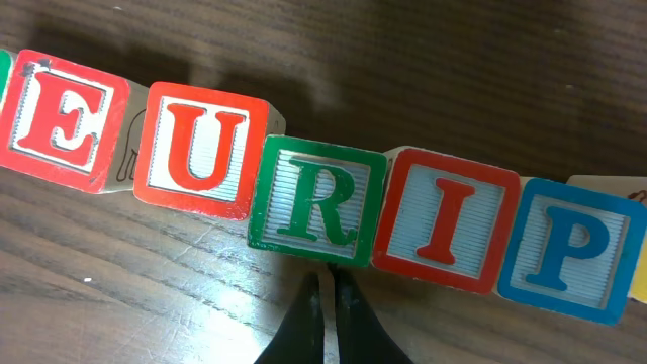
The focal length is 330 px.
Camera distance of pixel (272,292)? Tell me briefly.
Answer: The z-distance from the camera to pixel (272,292) is 110 millimeters.
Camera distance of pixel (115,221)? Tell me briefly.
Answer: The z-distance from the camera to pixel (115,221) is 112 millimeters.
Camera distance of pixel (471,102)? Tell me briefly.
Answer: The z-distance from the camera to pixel (471,102) is 105 millimeters.
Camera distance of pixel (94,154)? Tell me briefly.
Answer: The z-distance from the camera to pixel (94,154) is 80 millimeters.
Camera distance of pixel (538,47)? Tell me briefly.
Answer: The z-distance from the camera to pixel (538,47) is 104 millimeters.
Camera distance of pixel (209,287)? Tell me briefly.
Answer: The z-distance from the camera to pixel (209,287) is 111 millimeters.
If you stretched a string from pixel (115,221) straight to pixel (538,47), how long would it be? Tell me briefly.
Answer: The real-world distance between pixel (115,221) and pixel (538,47) is approximately 151 millimeters.
